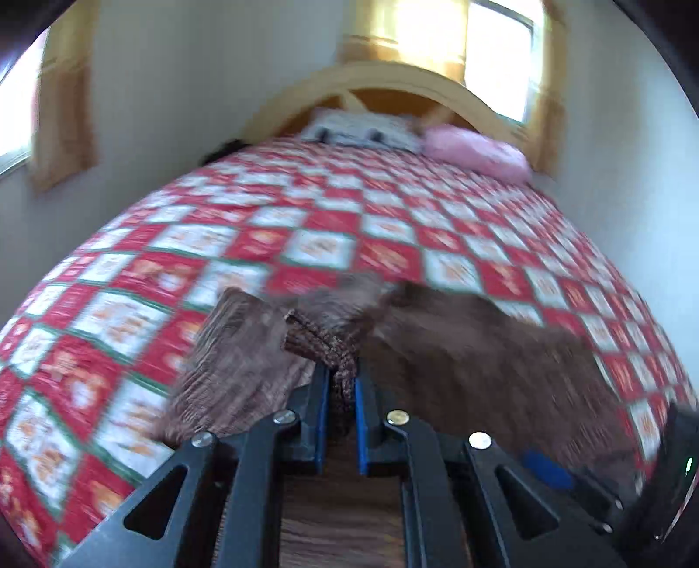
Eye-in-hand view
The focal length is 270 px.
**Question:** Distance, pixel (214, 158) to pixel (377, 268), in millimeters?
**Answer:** 1484 mm

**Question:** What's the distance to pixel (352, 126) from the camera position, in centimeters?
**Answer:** 116.2 cm

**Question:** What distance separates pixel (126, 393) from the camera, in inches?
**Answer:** 6.8 in

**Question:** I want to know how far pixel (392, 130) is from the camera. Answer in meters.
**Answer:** 1.149 m

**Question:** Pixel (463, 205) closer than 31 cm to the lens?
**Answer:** Nope

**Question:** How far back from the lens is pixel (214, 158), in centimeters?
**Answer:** 130.5 cm

